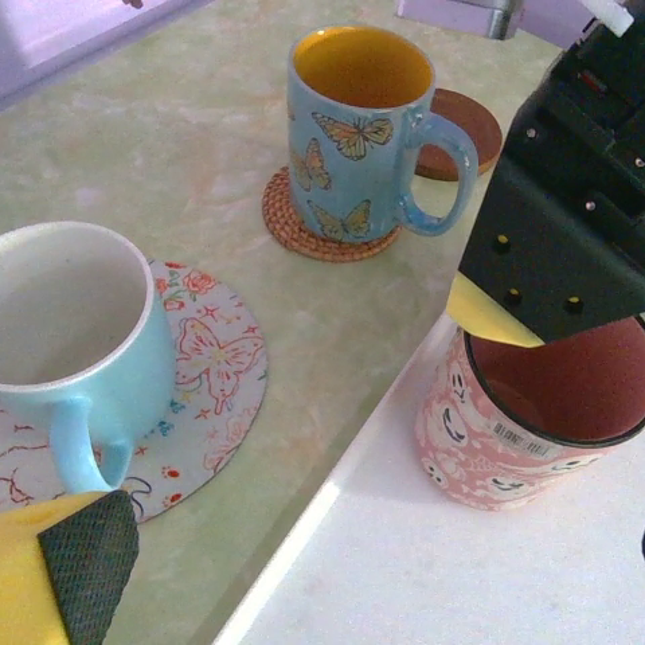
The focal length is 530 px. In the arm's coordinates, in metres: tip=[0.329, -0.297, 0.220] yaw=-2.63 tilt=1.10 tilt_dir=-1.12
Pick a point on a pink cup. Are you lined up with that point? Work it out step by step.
Pink cup: pixel (513, 419)
Spot straight below the gripper: (338, 601)
Offset right in the picture: about 0.058 m
Offset up in the picture: about 0.052 m
Picture right, in the arm's axes = (cos(yaw), sin(yaw)) = (cos(-2.63), sin(-2.63)) = (-0.872, -0.490)
Picture up, in the arm's axes = (-sin(yaw), cos(yaw)) = (0.490, -0.872)
Move = offset right * picture right + offset up * picture up = 0.058 * (-0.872, -0.490) + 0.052 * (0.490, -0.872) = (-0.025, -0.074) m
Target = tip + move = (0.329, -0.297) + (-0.025, -0.074) = (0.304, -0.371) m
Distance to move = sqrt((-0.025)^2 + (-0.074)^2) = 0.078 m
Lined up (within 0.02 m)? 0.078 >= 0.02, so no
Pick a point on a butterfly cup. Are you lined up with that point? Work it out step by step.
Butterfly cup: pixel (362, 83)
Spot straight below the gripper: (338, 601)
Offset right in the picture: about -0.008 m, ignoring height (the point only appears right of the landing spot because of the viewpoint)
Offset up in the picture: about 0.291 m
Picture right, in the arm's axes = (cos(yaw), sin(yaw)) = (cos(-2.63), sin(-2.63)) = (-0.872, -0.490)
Picture up, in the arm's axes = (-sin(yaw), cos(yaw)) = (0.490, -0.872)
Move = offset right * picture right + offset up * picture up = -0.008 * (-0.872, -0.490) + 0.291 * (0.490, -0.872) = (0.150, -0.250) m
Target = tip + move = (0.329, -0.297) + (0.150, -0.250) = (0.479, -0.547) m
Distance to move = sqrt(0.150^2 + (-0.250)^2) = 0.292 m
Lined up (within 0.02 m)? 0.292 >= 0.02, so no
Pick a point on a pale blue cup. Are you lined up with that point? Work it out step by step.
Pale blue cup: pixel (61, 328)
Spot straight below the gripper: (338, 601)
Offset right in the picture: about -0.157 m
Offset up in the picture: about 0.119 m
Picture right, in the arm's axes = (cos(yaw), sin(yaw)) = (cos(-2.63), sin(-2.63)) = (-0.872, -0.490)
Picture up, in the arm's axes = (-sin(yaw), cos(yaw)) = (0.490, -0.872)
Move = offset right * picture right + offset up * picture up = -0.157 * (-0.872, -0.490) + 0.119 * (0.490, -0.872) = (0.195, -0.027) m
Target = tip + move = (0.329, -0.297) + (0.195, -0.027) = (0.524, -0.324) m
Distance to move = sqrt(0.195^2 + (-0.027)^2) = 0.197 m
Lined up (within 0.02 m)? 0.197 >= 0.02, so no
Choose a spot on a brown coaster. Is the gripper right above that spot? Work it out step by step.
Brown coaster: pixel (284, 222)
Spot straight below the gripper: (338, 601)
Offset right in the picture: about -0.055 m
Offset up in the picture: about 0.241 m
Picture right, in the arm's axes = (cos(yaw), sin(yaw)) = (cos(-2.63), sin(-2.63)) = (-0.872, -0.490)
Picture up, in the arm's axes = (-sin(yaw), cos(yaw)) = (0.490, -0.872)
Move = offset right * picture right + offset up * picture up = -0.055 * (-0.872, -0.490) + 0.241 * (0.490, -0.872) = (0.166, -0.183) m
Target = tip + move = (0.329, -0.297) + (0.166, -0.183) = (0.495, -0.480) m
Distance to move = sqrt(0.166^2 + (-0.183)^2) = 0.247 m
Lined up (within 0.02 m)? 0.247 >= 0.02, so no
